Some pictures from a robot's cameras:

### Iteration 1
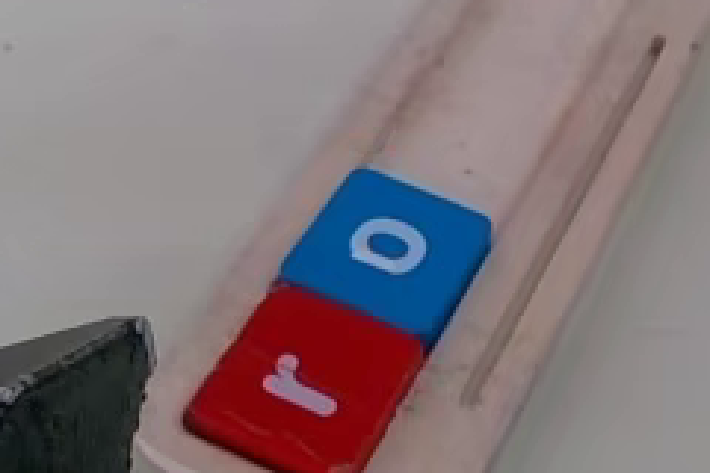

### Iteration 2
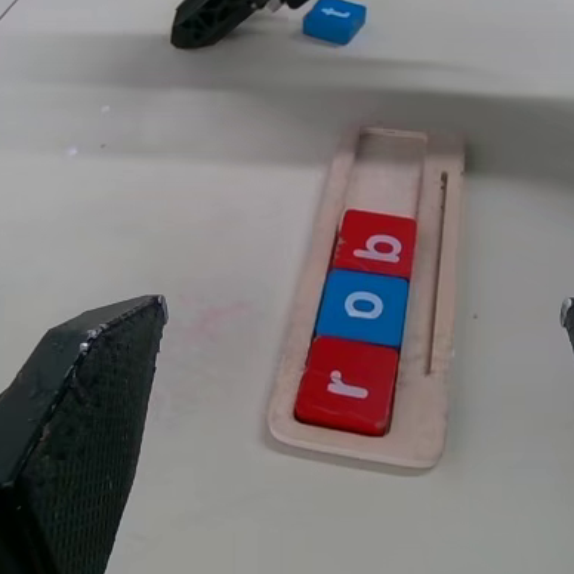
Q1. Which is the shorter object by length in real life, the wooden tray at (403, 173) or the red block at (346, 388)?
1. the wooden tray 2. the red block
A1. 2

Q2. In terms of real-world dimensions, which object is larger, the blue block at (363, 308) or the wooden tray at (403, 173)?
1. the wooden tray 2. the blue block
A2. 1

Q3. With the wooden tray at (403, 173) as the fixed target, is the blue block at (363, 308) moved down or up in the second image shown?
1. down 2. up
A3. 2

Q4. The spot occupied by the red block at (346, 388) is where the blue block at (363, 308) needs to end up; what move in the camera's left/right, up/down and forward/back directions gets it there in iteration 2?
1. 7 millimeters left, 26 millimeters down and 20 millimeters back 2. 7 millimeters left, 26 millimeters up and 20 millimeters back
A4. 1

